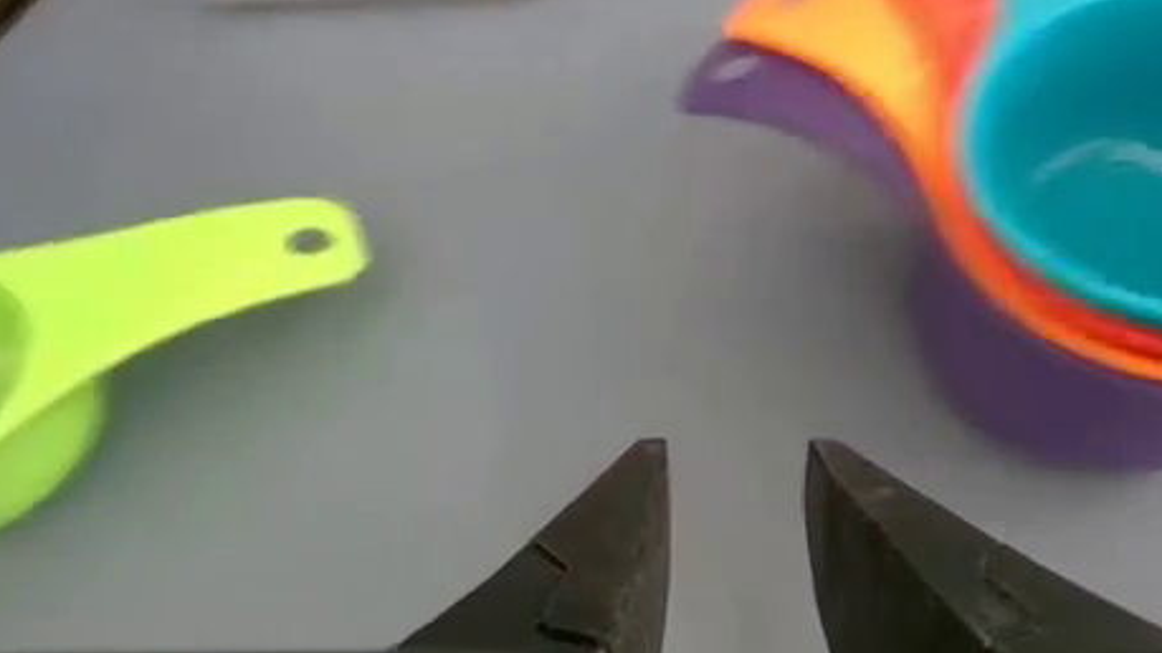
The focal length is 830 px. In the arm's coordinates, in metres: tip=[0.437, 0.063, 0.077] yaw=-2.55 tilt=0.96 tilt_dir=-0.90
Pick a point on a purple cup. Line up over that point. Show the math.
Purple cup: pixel (1082, 403)
Where the gripper would land: (765, 634)
Error right in the image ≈ 0.058 m
Error up in the image ≈ 0.027 m
Image right, in the arm's axes = (cos(yaw), sin(yaw)) = (cos(-2.55), sin(-2.55)) = (-0.830, -0.558)
Image up, in the arm's axes = (-sin(yaw), cos(yaw)) = (0.558, -0.830)
Move = error right * image right + error up * image up = 0.058 * (-0.830, -0.558) + 0.027 * (0.558, -0.830) = (-0.033, -0.055) m
New position = tip + move = (0.437, 0.063) + (-0.033, -0.055) = (0.404, 0.008) m
Length of the move = sqrt((-0.033)^2 + (-0.055)^2) = 0.064 m
Lined up to begin with (within 0.02 m)? 0.064 >= 0.02, so no
